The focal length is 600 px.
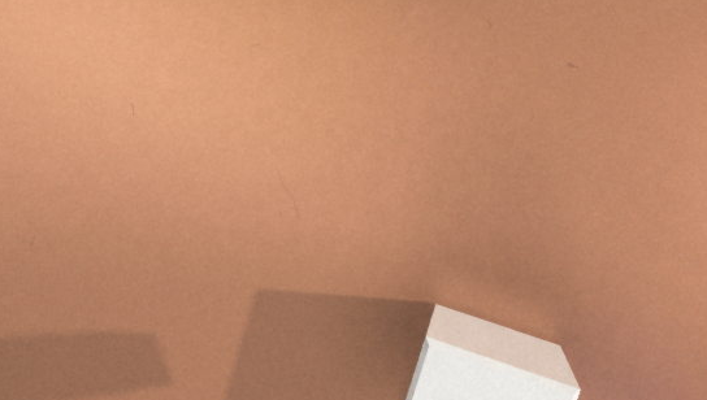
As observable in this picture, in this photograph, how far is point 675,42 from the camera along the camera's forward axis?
0.462 feet

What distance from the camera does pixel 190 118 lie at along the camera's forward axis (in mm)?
168

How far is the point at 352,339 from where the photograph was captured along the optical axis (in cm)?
16.2

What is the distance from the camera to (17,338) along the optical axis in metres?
0.182

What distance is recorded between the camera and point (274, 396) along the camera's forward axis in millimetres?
167

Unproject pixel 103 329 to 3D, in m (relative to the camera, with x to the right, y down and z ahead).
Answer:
(-0.070, 0.037, 0.176)

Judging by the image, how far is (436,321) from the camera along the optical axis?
139mm

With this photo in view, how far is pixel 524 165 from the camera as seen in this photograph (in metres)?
0.150

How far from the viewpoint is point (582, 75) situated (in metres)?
0.146

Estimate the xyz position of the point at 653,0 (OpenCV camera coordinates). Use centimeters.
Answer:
(7.4, -4.9, 14.1)

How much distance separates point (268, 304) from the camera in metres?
0.166
